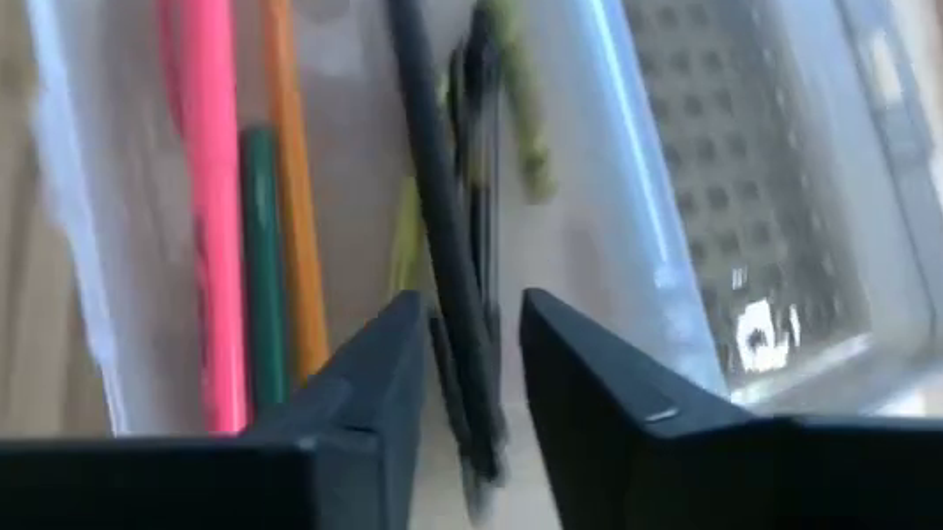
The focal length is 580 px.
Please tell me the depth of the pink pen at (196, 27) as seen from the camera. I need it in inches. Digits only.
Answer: 5.3
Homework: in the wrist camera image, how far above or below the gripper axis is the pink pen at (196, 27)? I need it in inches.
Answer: up 2.0
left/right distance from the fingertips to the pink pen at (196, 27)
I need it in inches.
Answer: left 2.5
